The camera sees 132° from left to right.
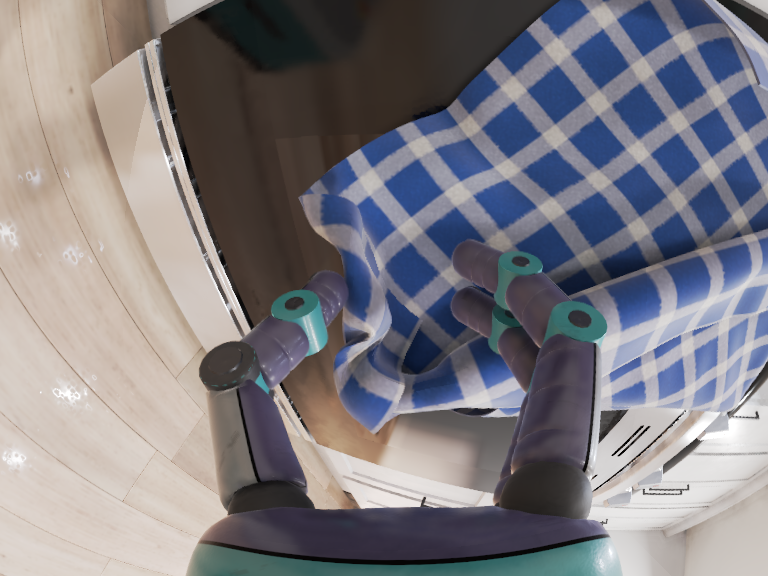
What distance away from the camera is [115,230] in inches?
15.88

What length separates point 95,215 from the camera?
36.3 centimetres

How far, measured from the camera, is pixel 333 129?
221 mm

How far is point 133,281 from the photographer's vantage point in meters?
0.45

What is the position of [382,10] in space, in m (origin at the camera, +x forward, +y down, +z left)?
(0.156, -0.170, 0.001)

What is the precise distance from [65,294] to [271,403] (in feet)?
1.67

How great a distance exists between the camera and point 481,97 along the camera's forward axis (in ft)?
0.52

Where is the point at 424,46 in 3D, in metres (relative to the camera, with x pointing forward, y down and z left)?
(0.164, -0.146, -0.024)

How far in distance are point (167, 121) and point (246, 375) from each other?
1.070 feet

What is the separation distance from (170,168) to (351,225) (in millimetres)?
315

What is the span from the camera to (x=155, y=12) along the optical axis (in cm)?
31.5

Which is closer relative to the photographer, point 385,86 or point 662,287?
point 662,287

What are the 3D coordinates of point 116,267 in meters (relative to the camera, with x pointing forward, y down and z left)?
(0.416, -0.033, 0.429)

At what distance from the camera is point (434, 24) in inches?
6.03

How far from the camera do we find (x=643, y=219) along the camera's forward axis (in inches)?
5.23

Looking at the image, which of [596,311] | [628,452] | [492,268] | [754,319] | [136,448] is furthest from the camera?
[136,448]

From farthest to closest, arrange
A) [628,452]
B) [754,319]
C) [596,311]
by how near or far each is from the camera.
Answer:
[628,452], [754,319], [596,311]

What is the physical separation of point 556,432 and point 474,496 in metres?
0.94

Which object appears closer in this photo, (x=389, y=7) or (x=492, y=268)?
(x=492, y=268)

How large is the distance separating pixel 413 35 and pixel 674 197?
6.91 inches

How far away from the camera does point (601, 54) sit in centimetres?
11.4

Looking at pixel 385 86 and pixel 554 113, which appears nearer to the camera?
pixel 554 113

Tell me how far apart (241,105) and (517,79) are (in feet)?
0.69
